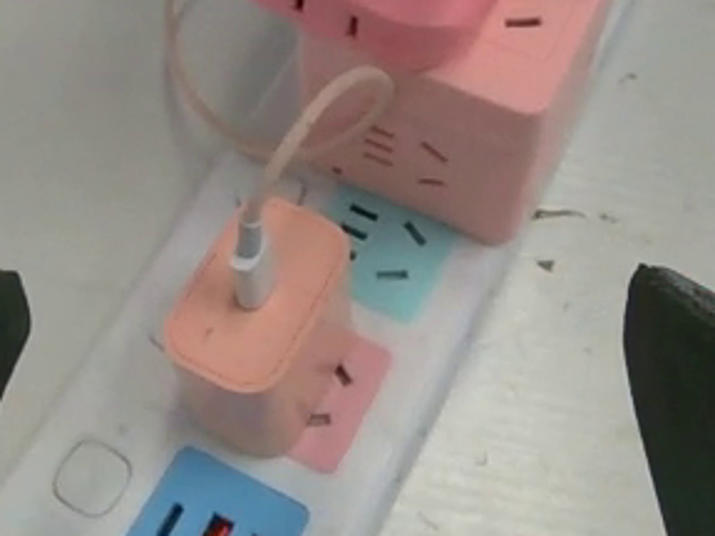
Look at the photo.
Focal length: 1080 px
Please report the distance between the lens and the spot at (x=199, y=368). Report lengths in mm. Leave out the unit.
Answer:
223
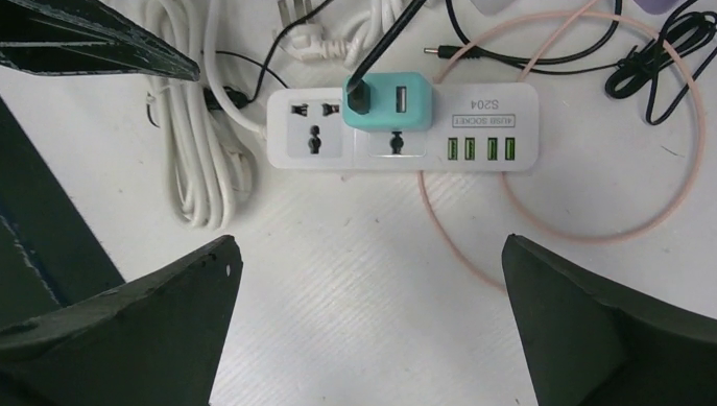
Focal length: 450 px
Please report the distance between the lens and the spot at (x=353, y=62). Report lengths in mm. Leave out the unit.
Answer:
288
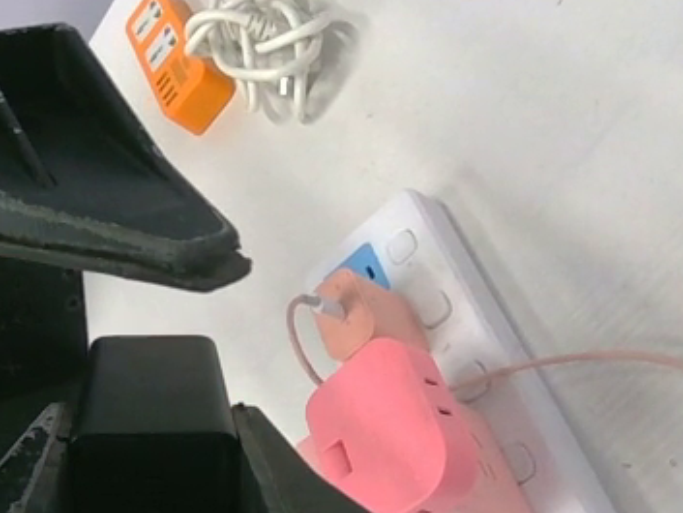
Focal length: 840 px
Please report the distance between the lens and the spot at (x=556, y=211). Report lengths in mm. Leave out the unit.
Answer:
419
